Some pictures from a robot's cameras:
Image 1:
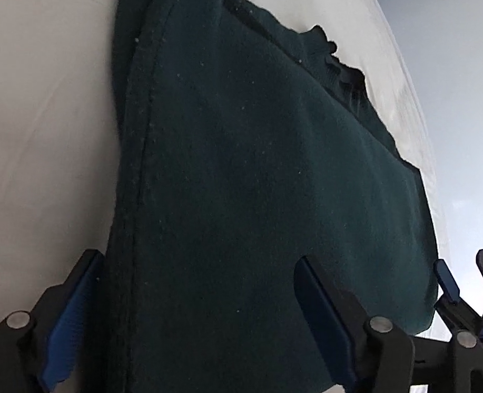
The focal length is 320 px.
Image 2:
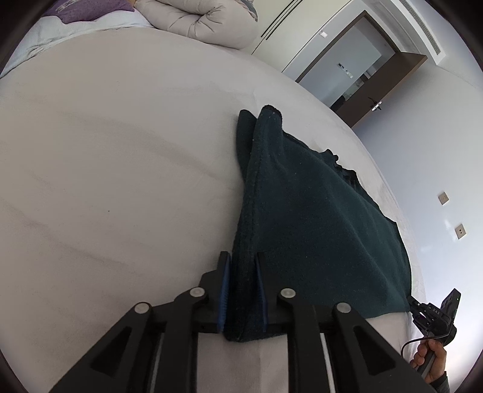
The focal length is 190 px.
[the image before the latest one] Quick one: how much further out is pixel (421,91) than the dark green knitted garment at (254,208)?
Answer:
138.1 cm.
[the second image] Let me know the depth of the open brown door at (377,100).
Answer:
141.8 cm.
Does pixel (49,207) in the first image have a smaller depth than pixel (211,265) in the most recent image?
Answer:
Yes.
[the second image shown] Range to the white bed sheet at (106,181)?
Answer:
9.6 cm.
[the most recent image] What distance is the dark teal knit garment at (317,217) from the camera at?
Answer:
16.3 cm.
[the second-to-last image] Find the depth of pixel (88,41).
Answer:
10.4 cm.
